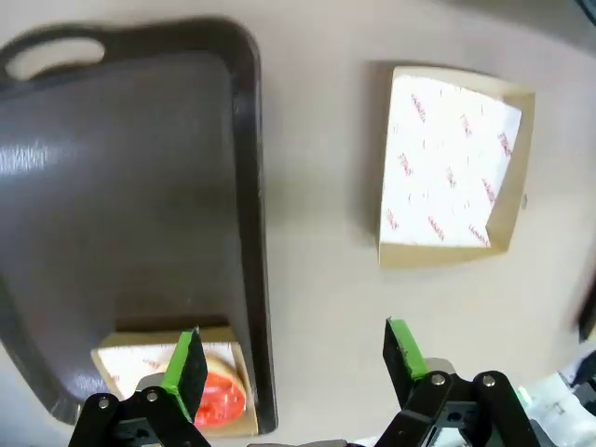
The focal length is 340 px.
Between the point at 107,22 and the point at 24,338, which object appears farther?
the point at 24,338

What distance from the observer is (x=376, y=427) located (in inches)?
15.65

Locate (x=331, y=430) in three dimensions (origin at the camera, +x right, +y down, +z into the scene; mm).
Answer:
(44, 263, 383)

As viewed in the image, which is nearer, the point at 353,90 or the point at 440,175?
the point at 353,90

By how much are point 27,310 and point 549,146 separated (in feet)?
1.760

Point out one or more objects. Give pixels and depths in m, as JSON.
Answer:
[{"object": "empty box", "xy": [451, 168], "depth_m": 0.250}, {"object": "red donut", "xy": [223, 395], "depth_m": 0.266}]

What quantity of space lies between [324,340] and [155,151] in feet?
0.731

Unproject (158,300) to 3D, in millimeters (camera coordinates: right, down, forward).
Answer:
(-116, 60, 261)

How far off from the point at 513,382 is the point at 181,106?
0.580m

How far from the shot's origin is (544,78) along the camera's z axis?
0.227m

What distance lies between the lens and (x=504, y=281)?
31.7 centimetres

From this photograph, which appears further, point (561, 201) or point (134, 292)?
point (561, 201)

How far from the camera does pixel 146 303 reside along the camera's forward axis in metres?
0.261

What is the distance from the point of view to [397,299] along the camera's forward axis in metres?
0.300

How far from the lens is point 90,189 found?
215 mm

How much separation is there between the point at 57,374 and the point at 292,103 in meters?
0.375

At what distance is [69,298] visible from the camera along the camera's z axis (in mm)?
249

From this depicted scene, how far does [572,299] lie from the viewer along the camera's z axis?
36.5cm
